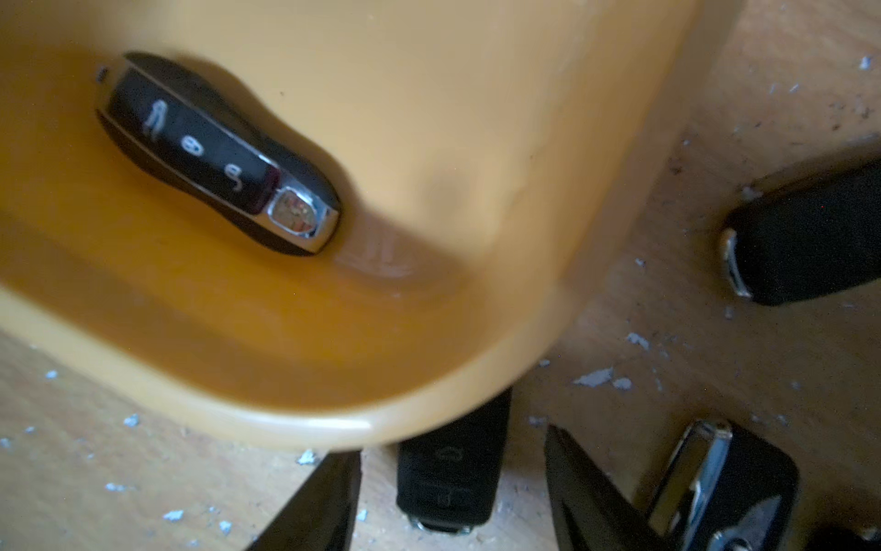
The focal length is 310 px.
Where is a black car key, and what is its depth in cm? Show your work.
Position in the image: (451, 460)
Opposite edges: (398, 451), (501, 463)
Span in the image = √((501 - 398)² + (463 - 451)²) = 104 px
True span ≈ 3.3 cm
Depth = focal length × true span / span in the image = 310 × 3.3 / 104 = 9.8 cm
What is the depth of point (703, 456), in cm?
10.0
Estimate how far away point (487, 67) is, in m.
0.108
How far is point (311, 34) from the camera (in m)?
0.108
